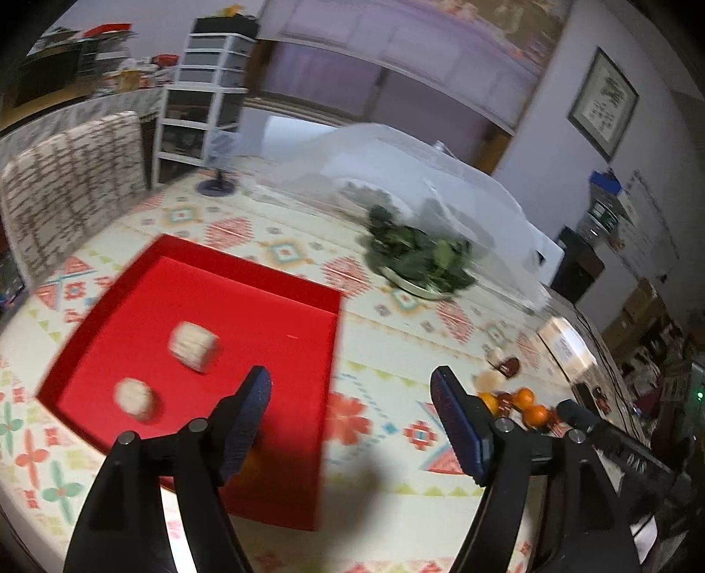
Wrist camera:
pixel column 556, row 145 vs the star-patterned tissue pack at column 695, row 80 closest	Not in view.
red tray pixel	column 282, row 285
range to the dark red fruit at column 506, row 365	32.9 centimetres.
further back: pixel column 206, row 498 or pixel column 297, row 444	Pixel column 297, row 444.
